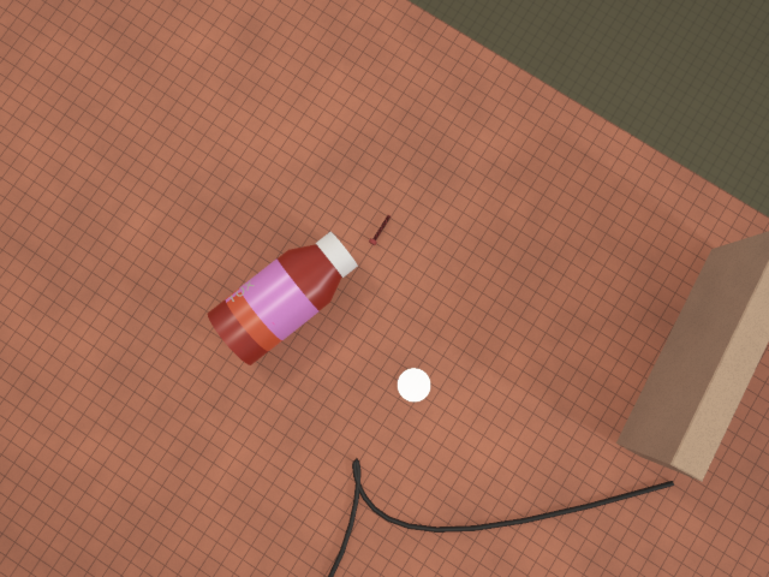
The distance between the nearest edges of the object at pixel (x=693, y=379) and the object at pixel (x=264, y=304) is 0.216 metres.
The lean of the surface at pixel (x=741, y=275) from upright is 0°.
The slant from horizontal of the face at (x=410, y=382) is 0°.
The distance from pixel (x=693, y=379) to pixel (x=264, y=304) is 0.267 metres.
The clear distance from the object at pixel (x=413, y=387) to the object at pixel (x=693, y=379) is 0.134 metres.
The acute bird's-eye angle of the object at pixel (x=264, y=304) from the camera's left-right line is 39°.
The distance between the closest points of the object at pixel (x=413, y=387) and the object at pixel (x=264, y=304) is 0.071 metres.
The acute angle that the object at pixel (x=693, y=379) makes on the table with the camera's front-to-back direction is 28°.
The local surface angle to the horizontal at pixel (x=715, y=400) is 0°.
